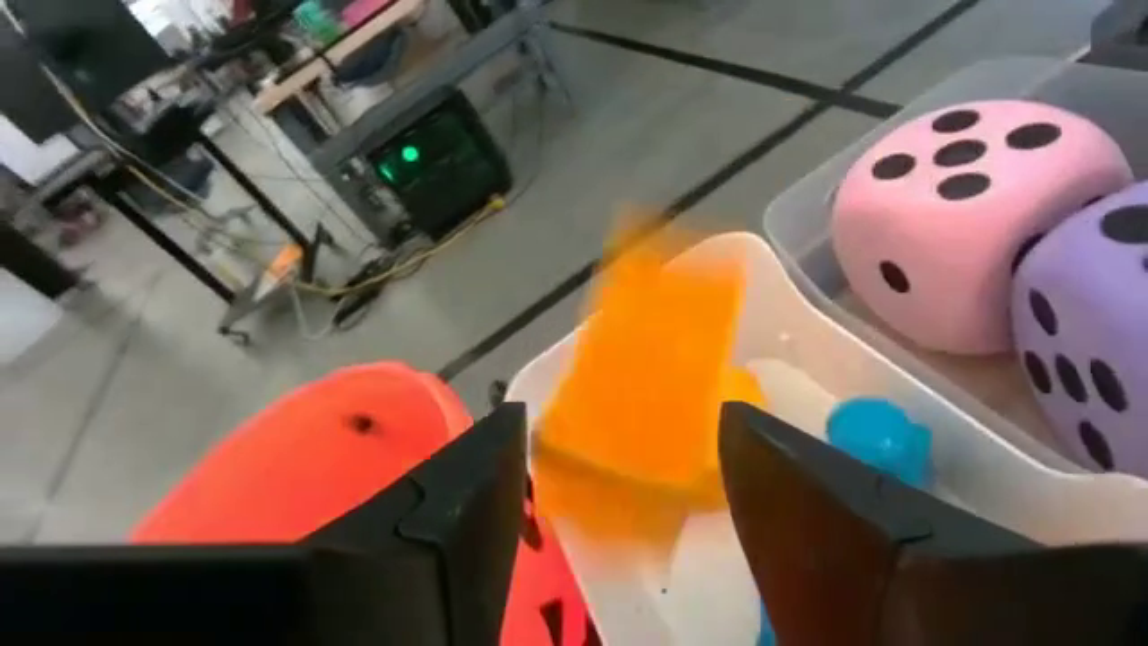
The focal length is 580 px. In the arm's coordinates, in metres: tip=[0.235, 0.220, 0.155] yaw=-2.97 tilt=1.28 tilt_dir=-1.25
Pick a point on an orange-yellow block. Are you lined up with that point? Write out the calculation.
Orange-yellow block: at (646, 379)
Going straight down, the gripper lands at: (631, 429)
Gap right in the image ≈ 0.005 m
Gap up in the image ≈ 0.009 m
Image right, in the arm's axes = (cos(yaw), sin(yaw)) = (cos(-2.97), sin(-2.97)) = (-0.985, -0.171)
Image up, in the arm's axes = (-sin(yaw), cos(yaw)) = (0.171, -0.985)
Move = gap right * image right + gap up * image up = 0.005 * (-0.985, -0.171) + 0.009 * (0.171, -0.985) = (-0.003, -0.010) m
New position = tip + move = (0.235, 0.220) + (-0.003, -0.010) = (0.232, 0.210) m
Distance to move = sqrt((-0.003)^2 + (-0.010)^2) = 0.010 m
Lined up (within 0.02 m)? 0.010 < 0.02, so yes
